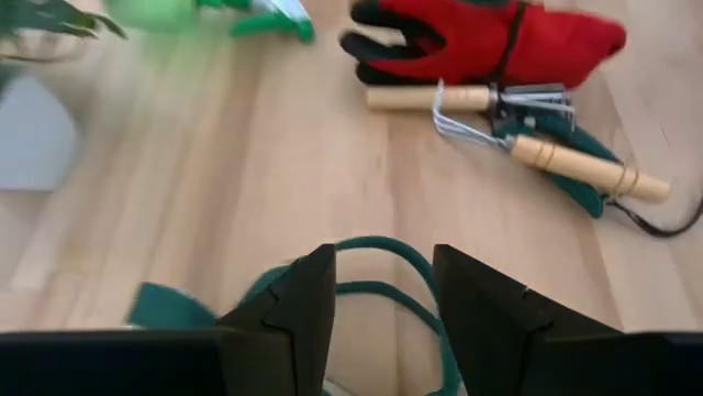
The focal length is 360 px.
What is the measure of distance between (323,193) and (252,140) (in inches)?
3.00

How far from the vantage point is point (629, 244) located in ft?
0.794

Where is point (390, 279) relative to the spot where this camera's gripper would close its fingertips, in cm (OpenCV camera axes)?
(1.4, 3.3, 12.5)

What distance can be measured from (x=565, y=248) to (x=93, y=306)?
12.44 inches

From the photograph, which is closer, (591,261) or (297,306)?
(297,306)

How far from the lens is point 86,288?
23.3 centimetres

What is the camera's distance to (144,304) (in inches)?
8.80

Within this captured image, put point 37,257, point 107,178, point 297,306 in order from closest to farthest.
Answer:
point 297,306 < point 37,257 < point 107,178

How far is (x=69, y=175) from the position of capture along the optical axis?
0.889 feet

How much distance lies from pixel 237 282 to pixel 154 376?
0.692 feet

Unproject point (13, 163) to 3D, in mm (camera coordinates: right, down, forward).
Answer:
(-212, -23, 219)

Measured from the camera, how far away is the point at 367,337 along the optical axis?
0.721 feet

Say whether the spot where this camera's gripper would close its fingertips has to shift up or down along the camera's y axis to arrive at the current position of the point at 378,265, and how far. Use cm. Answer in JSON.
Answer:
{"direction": "down", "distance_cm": 2.4}

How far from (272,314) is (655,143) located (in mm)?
333

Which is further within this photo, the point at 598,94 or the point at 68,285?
the point at 598,94

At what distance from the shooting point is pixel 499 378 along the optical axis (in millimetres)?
68

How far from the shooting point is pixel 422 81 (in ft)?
0.915

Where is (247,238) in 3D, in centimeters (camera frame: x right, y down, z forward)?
(-7.5, 2.6, 24.9)

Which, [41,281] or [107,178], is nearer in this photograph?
[41,281]

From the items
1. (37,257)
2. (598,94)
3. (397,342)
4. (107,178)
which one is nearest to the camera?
(397,342)

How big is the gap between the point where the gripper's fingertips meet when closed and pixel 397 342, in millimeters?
128

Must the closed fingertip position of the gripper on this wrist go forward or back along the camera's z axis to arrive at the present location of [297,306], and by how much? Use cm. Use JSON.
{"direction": "back", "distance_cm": 4.2}

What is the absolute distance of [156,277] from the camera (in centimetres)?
23.7

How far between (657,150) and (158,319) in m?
0.377

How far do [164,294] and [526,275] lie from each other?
0.237 meters

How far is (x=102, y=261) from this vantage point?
24.2 centimetres

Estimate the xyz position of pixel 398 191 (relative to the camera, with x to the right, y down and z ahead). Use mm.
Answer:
(32, -7, 263)
